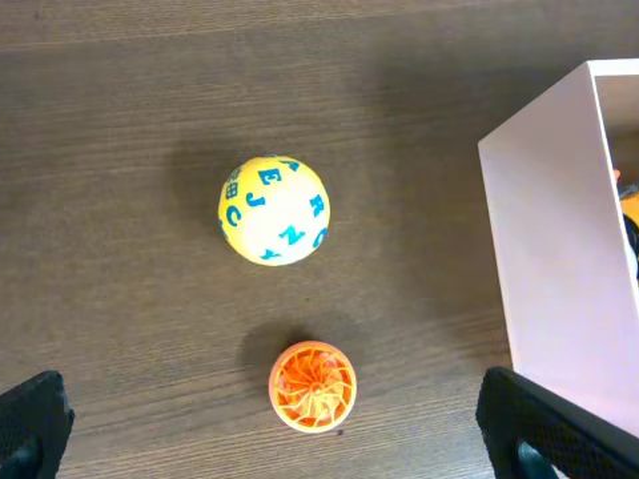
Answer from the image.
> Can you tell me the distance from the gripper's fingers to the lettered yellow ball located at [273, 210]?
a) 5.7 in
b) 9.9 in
a
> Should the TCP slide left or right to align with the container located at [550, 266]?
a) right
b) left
a
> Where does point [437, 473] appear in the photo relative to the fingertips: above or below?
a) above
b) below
b
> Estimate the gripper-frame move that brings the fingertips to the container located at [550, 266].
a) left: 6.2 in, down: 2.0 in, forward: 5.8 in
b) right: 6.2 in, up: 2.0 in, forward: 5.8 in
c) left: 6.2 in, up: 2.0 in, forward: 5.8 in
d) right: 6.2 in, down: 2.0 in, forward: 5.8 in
d
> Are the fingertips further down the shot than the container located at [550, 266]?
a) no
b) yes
b
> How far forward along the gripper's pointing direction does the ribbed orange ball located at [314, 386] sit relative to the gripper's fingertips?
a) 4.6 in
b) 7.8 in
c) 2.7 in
a
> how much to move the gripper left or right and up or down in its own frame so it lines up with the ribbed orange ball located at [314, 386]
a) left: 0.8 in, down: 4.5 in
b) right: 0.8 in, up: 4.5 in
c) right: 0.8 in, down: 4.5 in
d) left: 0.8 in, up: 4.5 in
c
